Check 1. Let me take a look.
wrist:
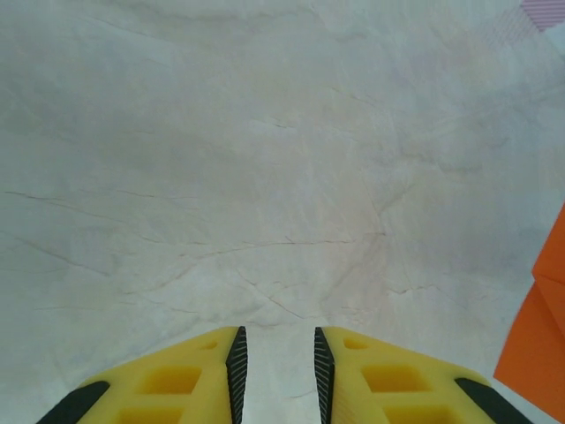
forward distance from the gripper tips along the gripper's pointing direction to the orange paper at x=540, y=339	12.3 centimetres
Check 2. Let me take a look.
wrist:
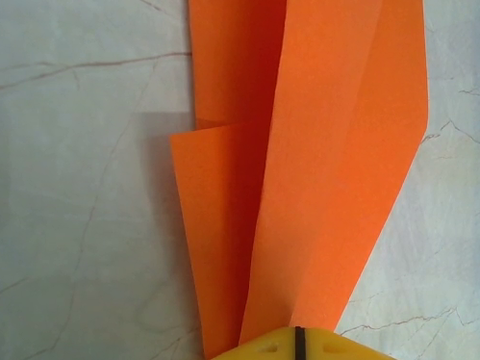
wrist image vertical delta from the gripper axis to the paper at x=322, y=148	Up: 4.5 centimetres
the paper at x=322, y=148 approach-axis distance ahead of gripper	1.9 centimetres
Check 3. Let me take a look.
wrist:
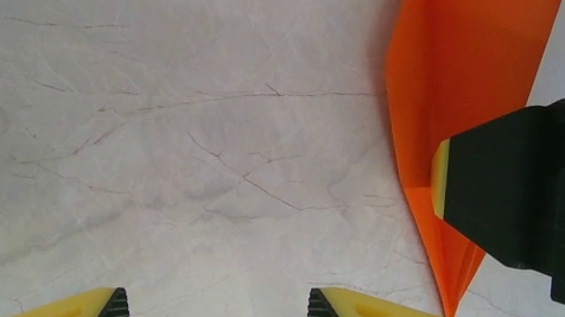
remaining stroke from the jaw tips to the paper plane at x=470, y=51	14.8 centimetres
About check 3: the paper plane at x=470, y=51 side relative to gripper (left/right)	Right
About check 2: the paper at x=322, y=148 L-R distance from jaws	Right: 0.5 centimetres
